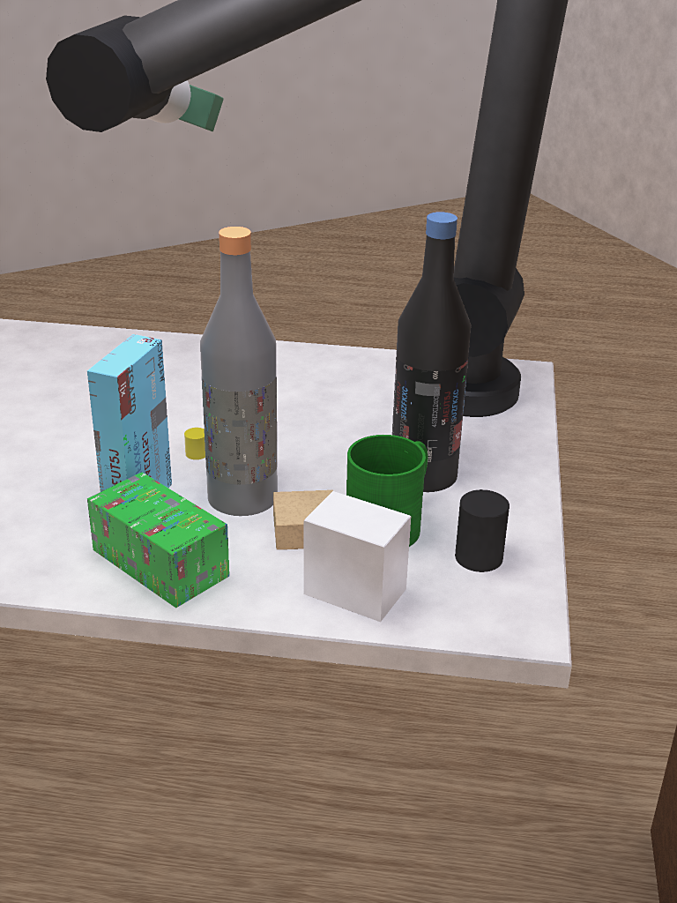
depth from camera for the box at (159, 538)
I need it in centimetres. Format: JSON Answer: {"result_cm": 104.4}
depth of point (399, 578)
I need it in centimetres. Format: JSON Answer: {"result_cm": 106.1}
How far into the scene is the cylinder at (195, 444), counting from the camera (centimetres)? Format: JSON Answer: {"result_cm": 127.0}
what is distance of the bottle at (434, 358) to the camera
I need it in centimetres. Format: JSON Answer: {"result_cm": 114.7}
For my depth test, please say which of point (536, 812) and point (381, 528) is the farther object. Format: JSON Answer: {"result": "point (536, 812)"}
